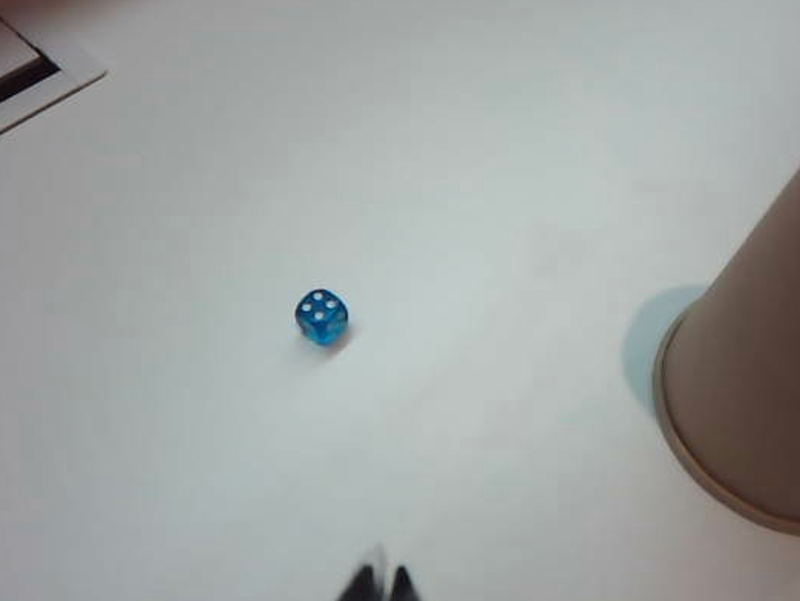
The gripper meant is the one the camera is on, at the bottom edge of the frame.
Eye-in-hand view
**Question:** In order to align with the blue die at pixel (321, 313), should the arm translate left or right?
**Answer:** left

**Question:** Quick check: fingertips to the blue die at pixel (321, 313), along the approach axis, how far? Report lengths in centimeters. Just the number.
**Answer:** 11.0

